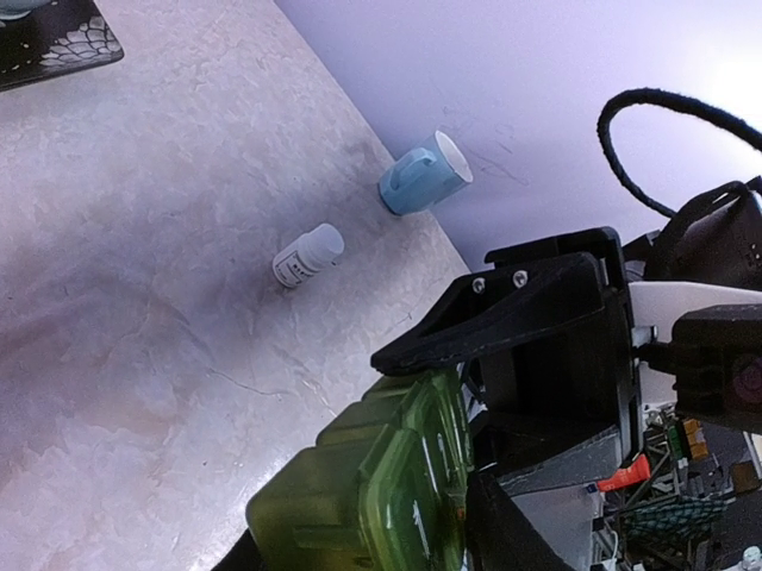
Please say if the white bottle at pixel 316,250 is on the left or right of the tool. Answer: Hmm, left.
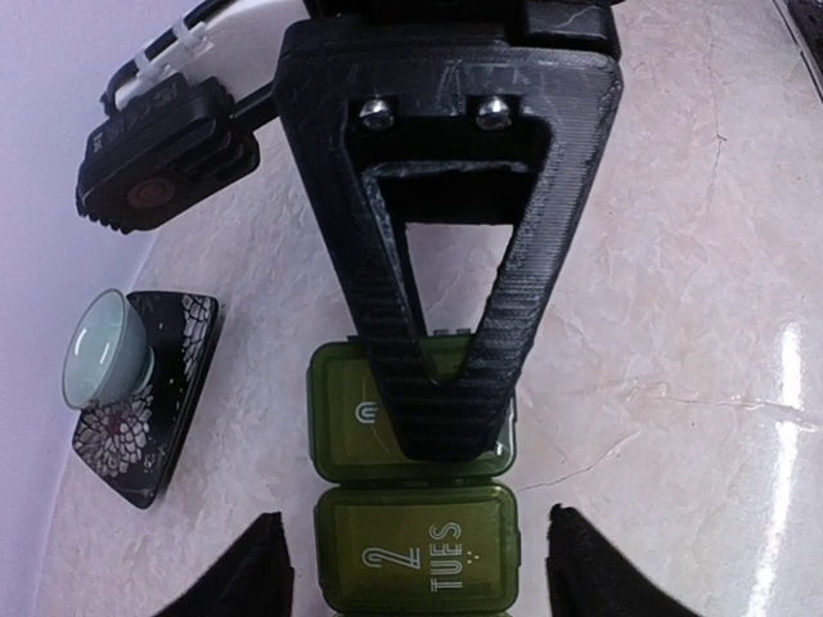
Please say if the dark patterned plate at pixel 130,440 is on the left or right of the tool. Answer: Hmm, left.
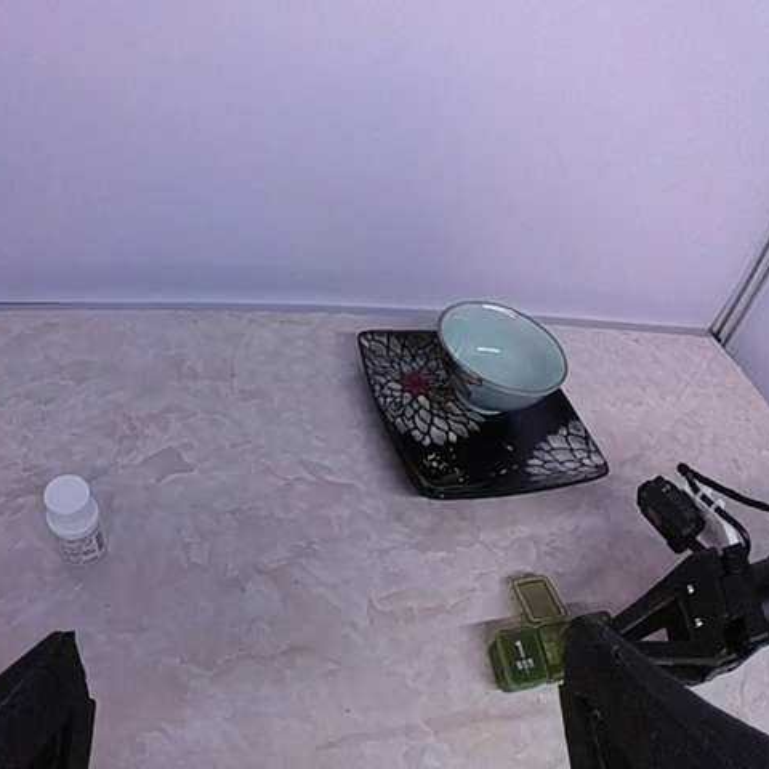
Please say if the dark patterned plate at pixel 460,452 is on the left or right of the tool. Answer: Hmm, right.
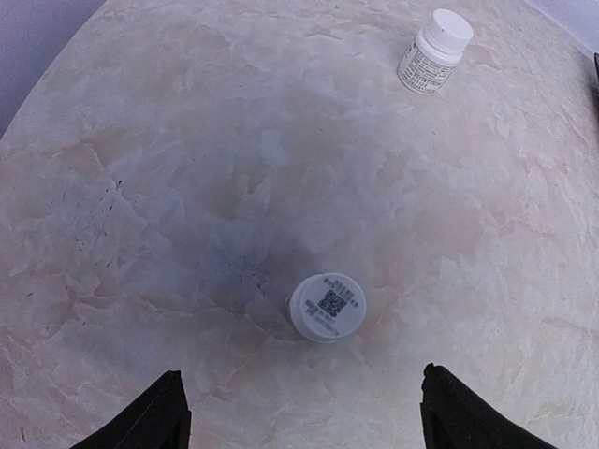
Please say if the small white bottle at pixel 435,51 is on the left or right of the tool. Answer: Hmm, right.
